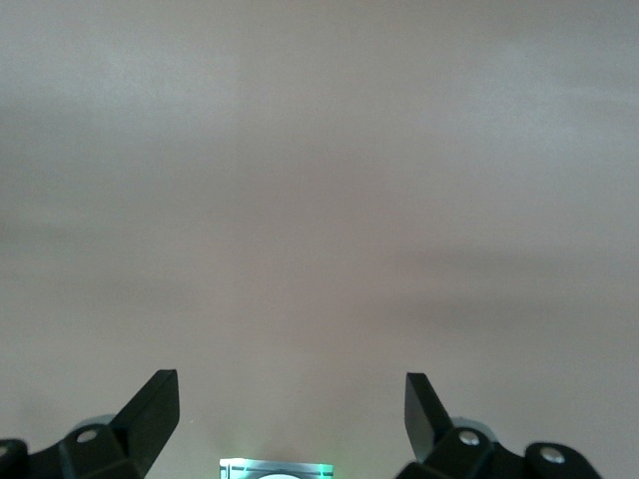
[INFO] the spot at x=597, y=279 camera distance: 585 millimetres
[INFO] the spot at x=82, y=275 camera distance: 586 millimetres
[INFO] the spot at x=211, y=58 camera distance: 517 millimetres
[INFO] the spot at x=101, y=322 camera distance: 604 millimetres
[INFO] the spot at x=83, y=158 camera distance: 546 millimetres
